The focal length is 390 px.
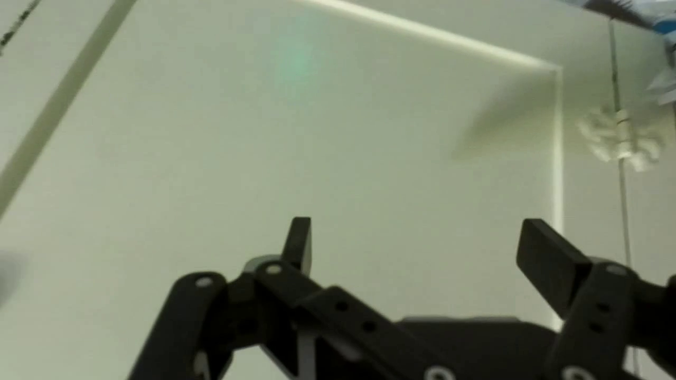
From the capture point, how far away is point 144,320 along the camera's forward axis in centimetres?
19.3

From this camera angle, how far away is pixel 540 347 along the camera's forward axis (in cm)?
8.7

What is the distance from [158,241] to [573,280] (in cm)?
19.1

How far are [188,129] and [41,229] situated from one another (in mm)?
91

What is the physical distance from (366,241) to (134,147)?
0.475ft

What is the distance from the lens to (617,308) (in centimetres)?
9.2

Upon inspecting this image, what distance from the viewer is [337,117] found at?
25.6 cm

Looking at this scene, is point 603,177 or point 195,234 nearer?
point 195,234

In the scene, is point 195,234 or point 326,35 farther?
point 326,35

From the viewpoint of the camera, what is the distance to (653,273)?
0.24 m

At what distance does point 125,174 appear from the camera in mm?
217

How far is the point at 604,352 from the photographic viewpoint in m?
0.08

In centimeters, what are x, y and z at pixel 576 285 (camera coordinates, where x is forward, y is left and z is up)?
(12.2, -7.4, -3.0)

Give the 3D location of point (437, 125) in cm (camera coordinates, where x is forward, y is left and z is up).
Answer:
(26.6, -6.6, 4.5)

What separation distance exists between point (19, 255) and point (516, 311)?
0.27 meters

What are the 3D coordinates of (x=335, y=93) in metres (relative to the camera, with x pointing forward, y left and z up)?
(0.263, 0.004, 0.067)

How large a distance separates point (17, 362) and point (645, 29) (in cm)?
48.4

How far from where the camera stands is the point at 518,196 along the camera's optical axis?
0.26 metres

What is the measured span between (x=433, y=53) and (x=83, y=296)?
269 millimetres

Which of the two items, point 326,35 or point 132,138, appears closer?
point 132,138

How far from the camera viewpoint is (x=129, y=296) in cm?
19.5
